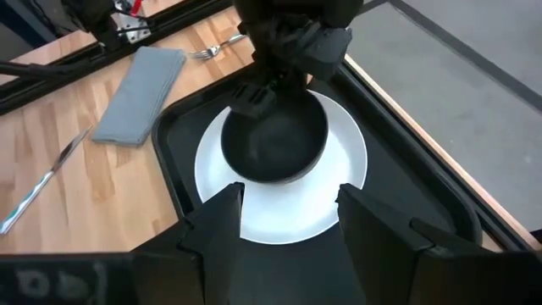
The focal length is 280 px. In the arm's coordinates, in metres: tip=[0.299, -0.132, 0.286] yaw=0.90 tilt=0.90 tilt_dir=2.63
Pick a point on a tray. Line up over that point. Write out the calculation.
Tray: pixel (298, 274)
Where the gripper would land: (322, 276)
Error right in the picture ≈ -0.031 m
Error up in the picture ≈ 0.004 m
Picture right, in the arm's axes = (cos(yaw), sin(yaw)) = (cos(0.90), sin(0.90)) = (0.622, 0.783)
Picture up, in the arm's axes = (-sin(yaw), cos(yaw)) = (-0.783, 0.622)
Move = error right * picture right + error up * picture up = -0.031 * (0.622, 0.783) + 0.004 * (-0.783, 0.622) = (-0.022, -0.022) m
Goal = tip + move = (0.299, -0.132) + (-0.022, -0.022) = (0.277, -0.154) m
Length of the move = sqrt((-0.022)^2 + (-0.022)^2) = 0.031 m
Lined up before moving (within 0.02 m)? 0.031 >= 0.02, so no
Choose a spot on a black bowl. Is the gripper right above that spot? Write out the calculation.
Black bowl: pixel (273, 144)
Where the gripper would land: (322, 276)
Error right in the picture ≈ -0.055 m
Error up in the picture ≈ 0.186 m
Picture right, in the arm's axes = (cos(yaw), sin(yaw)) = (cos(0.90), sin(0.90)) = (0.622, 0.783)
Picture up, in the arm's axes = (-sin(yaw), cos(yaw)) = (-0.783, 0.622)
Move = error right * picture right + error up * picture up = -0.055 * (0.622, 0.783) + 0.186 * (-0.783, 0.622) = (-0.180, 0.073) m
Goal = tip + move = (0.299, -0.132) + (-0.180, 0.073) = (0.119, -0.059) m
Length of the move = sqrt((-0.180)^2 + 0.073^2) = 0.194 m
Lined up (within 0.02 m)? 0.194 >= 0.02, so no
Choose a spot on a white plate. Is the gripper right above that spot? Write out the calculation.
White plate: pixel (289, 213)
Where the gripper would land: (322, 276)
Error right in the picture ≈ -0.039 m
Error up in the picture ≈ 0.085 m
Picture right, in the arm's axes = (cos(yaw), sin(yaw)) = (cos(0.90), sin(0.90)) = (0.622, 0.783)
Picture up, in the arm's axes = (-sin(yaw), cos(yaw)) = (-0.783, 0.622)
Move = error right * picture right + error up * picture up = -0.039 * (0.622, 0.783) + 0.085 * (-0.783, 0.622) = (-0.091, 0.022) m
Goal = tip + move = (0.299, -0.132) + (-0.091, 0.022) = (0.208, -0.110) m
Length of the move = sqrt((-0.091)^2 + 0.022^2) = 0.094 m
Lined up (within 0.02 m)? 0.094 >= 0.02, so no
